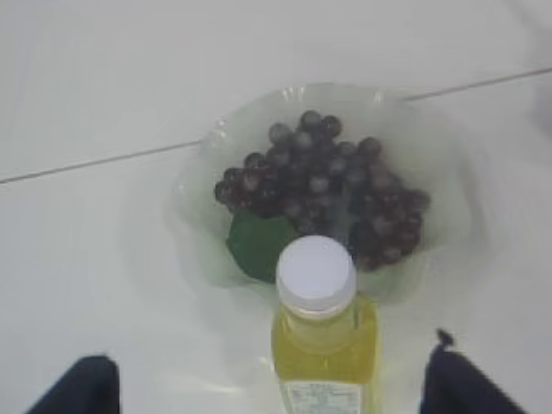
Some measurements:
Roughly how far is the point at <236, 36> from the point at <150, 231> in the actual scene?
distance from the point at <236, 36> to the point at <150, 231> is roughly 23.1 cm
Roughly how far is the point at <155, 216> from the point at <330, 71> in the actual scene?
distance from the point at <155, 216> to the point at <330, 71> is roughly 21.5 cm
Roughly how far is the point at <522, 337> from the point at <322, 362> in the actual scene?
distance from the point at <522, 337> to the point at <322, 362> is roughly 20.6 cm
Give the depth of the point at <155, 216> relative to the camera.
In this image, the depth of the point at <155, 216> is roughly 69.7 cm.
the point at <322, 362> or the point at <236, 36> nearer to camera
For the point at <322, 362> versus the point at <236, 36>, closer to the camera is the point at <322, 362>.
